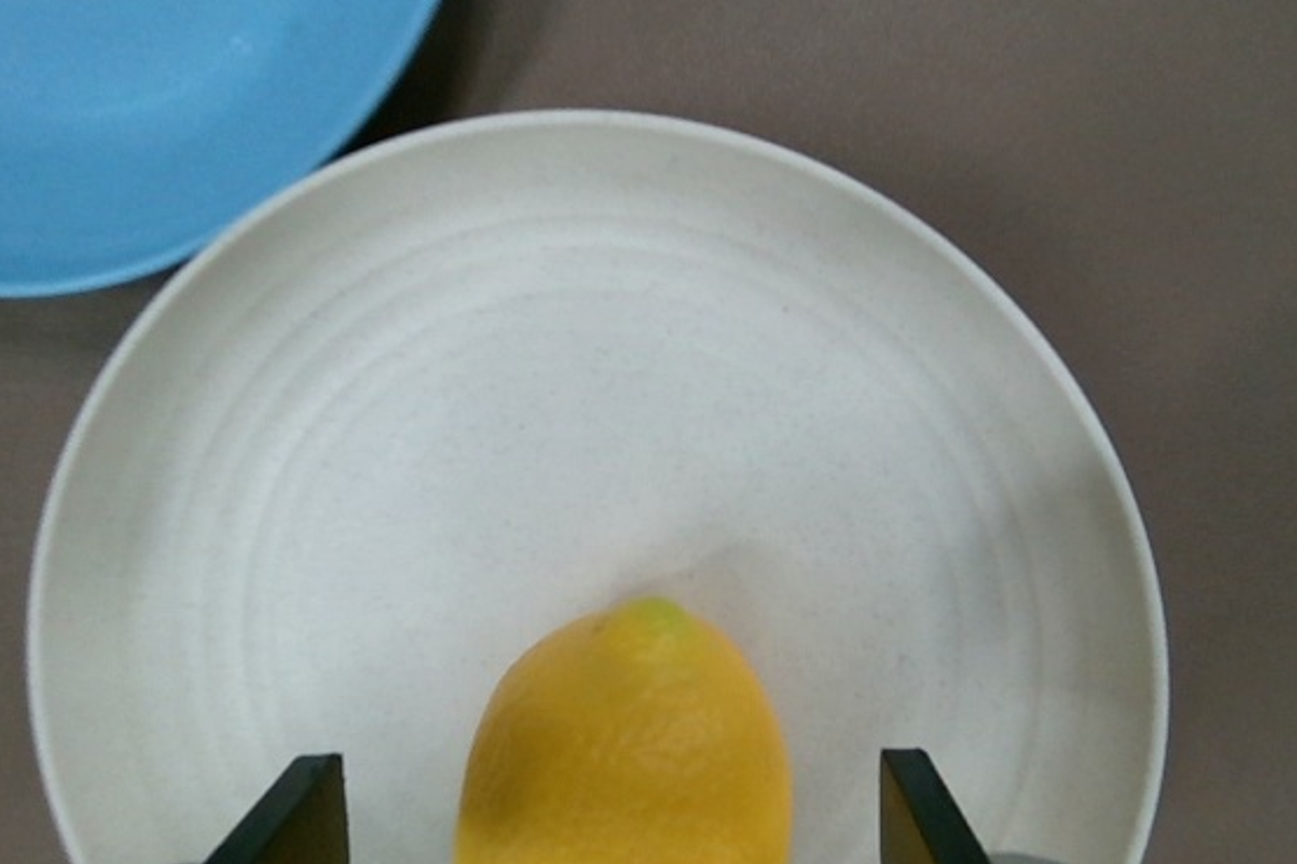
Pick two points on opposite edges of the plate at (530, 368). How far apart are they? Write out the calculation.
True size ≈ 20.9 cm
Opposite edges: (38, 550), (1148, 555)
Apparent size = √((1148 − 38)² + (555 − 550)²) = 1110 px
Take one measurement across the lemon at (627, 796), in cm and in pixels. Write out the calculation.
True size ≈ 5.5 cm
Opposite edges: (462, 796), (790, 796)
Apparent size = 790 − 462 = 328 px
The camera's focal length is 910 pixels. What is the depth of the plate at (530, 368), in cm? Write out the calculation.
Depth = focal length × true size / apparent size = 910 × 20.9 / 1110 = 17.1 cm
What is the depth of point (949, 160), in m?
0.19
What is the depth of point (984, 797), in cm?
18.6
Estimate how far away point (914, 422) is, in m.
0.18
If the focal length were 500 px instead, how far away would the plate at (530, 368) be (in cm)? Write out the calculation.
Depth = focal length × true size / apparent size = 500 × 20.9 / 1110 = 9.4 cm
